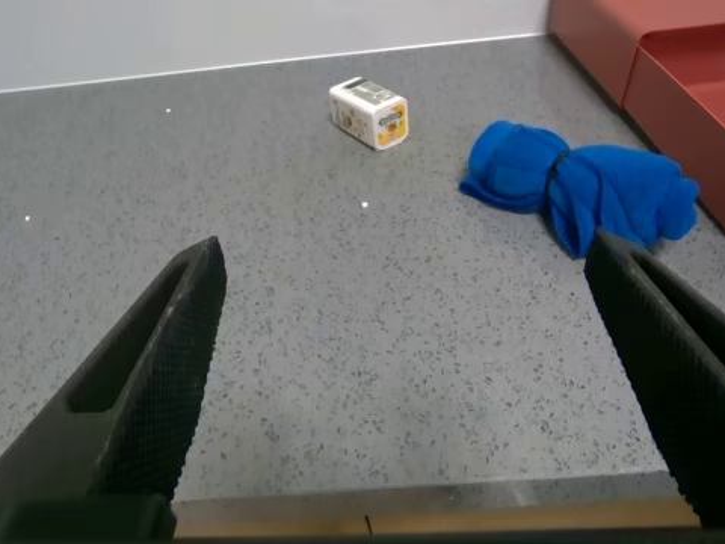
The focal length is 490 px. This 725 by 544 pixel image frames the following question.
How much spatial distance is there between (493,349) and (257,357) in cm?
14.8

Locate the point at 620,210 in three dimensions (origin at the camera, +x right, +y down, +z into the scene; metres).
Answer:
(0.174, -0.041, 0.326)

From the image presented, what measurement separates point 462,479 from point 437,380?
0.059 metres

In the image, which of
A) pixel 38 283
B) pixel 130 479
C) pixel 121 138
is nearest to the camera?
pixel 130 479

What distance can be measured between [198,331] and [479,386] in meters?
0.217

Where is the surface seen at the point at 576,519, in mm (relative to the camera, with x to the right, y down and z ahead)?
(112, 130, 253)

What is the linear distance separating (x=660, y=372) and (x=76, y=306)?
1.247 feet

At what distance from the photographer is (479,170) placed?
387mm

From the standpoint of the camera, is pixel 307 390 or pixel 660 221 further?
pixel 660 221

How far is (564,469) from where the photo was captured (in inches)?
9.73

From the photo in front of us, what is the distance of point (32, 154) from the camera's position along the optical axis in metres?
0.527

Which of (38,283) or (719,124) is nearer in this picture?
(719,124)

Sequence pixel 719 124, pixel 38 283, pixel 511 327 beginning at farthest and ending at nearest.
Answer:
pixel 38 283 > pixel 719 124 > pixel 511 327

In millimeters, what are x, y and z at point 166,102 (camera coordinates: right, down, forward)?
(-236, -205, 587)

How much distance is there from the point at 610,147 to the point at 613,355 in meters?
0.152

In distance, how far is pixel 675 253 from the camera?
341 mm

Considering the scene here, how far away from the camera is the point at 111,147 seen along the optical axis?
0.522 m

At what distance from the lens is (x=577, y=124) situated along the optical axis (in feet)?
1.535

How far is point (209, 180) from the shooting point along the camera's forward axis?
0.459 meters

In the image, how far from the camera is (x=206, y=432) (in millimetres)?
279

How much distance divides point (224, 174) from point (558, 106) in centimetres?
34.1

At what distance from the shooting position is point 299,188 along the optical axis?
43.7cm

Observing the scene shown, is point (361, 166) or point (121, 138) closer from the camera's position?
point (361, 166)
